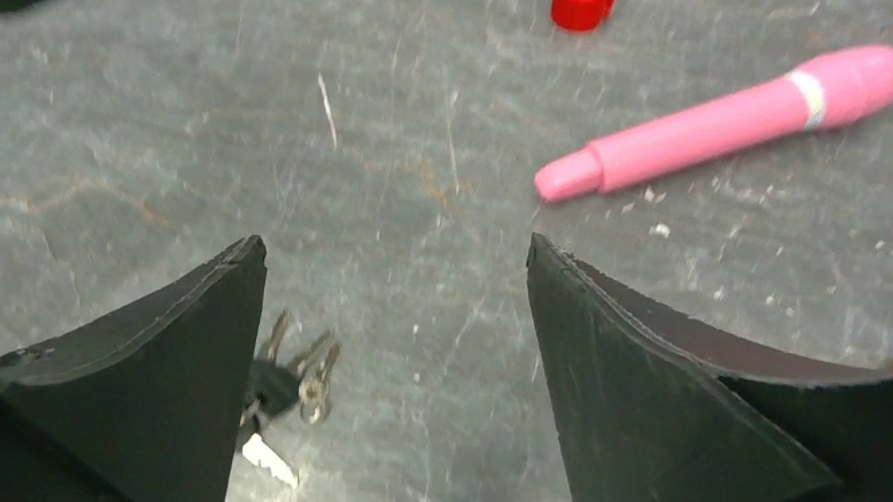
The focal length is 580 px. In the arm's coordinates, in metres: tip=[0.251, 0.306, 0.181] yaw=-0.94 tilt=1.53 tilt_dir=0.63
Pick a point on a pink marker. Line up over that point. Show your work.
Pink marker: at (852, 79)
Spot straight below the gripper: (423, 423)
Gap right in the image ≈ 0.262 m
Gap up in the image ≈ 0.175 m
Image right, in the arm's axes = (cos(yaw), sin(yaw)) = (cos(-0.94), sin(-0.94)) = (0.590, -0.808)
Image up, in the arm's axes = (-sin(yaw), cos(yaw)) = (0.808, 0.590)
Move = gap right * image right + gap up * image up = 0.262 * (0.590, -0.808) + 0.175 * (0.808, 0.590) = (0.296, -0.108) m
Target = tip + move = (0.251, 0.306) + (0.296, -0.108) = (0.547, 0.198) m
Distance to move = sqrt(0.296^2 + (-0.108)^2) = 0.315 m
Lined up before moving (within 0.02 m)? 0.315 >= 0.02, so no
